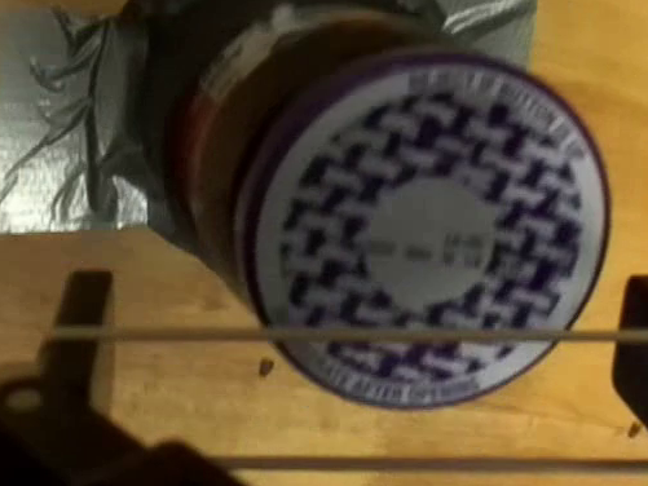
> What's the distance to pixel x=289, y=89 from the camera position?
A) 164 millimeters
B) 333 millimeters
A
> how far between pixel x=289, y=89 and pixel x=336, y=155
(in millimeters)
17 millimeters
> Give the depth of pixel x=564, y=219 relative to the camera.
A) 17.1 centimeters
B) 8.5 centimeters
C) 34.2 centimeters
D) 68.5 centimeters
A
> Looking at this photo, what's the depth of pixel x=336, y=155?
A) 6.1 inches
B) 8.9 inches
A
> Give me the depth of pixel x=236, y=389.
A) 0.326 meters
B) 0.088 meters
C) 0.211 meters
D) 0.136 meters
A
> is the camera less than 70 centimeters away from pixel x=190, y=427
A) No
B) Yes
B
